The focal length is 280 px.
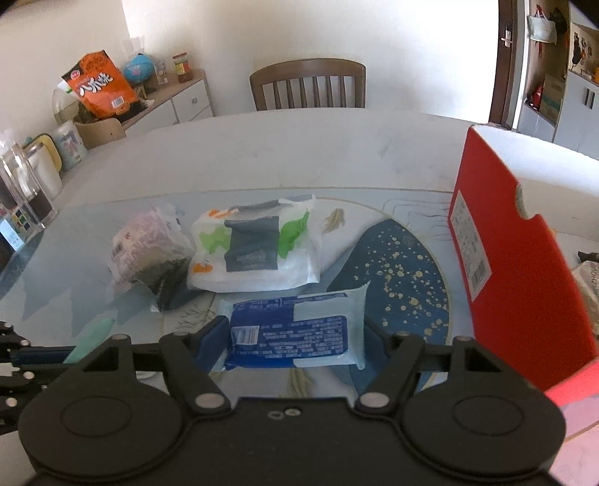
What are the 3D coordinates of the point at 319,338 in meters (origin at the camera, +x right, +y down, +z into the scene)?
(0.012, 0.039, 0.126)

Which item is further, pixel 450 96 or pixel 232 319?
pixel 450 96

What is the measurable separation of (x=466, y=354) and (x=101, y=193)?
0.548 metres

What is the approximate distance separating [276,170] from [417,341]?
31.7 centimetres

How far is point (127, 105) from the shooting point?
0.625m

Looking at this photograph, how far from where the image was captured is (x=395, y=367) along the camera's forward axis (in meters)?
0.071

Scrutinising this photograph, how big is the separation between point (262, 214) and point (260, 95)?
94.4 centimetres

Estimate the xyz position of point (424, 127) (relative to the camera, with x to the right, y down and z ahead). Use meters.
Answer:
(0.237, -0.231, 0.425)

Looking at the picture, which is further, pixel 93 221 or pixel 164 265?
pixel 93 221

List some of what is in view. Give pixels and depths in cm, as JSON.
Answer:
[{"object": "sideboard", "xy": [164, 100], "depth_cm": 78.7}, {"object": "pink barcode packet", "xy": [138, 243], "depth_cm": 23.7}, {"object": "small dark packet", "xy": [164, 272], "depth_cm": 21.3}, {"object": "red box", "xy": [520, 283], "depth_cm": 12.1}, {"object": "wooden chair", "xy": [308, 68], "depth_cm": 90.3}]

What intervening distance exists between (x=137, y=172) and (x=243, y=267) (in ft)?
1.177

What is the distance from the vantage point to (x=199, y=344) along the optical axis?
10.1 cm

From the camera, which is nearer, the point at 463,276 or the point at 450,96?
the point at 463,276

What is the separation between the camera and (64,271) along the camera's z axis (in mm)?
284

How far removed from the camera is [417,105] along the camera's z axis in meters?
0.999

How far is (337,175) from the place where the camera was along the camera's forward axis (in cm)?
33.6

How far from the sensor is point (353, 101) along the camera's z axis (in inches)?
39.37

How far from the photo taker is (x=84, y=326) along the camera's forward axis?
220 mm
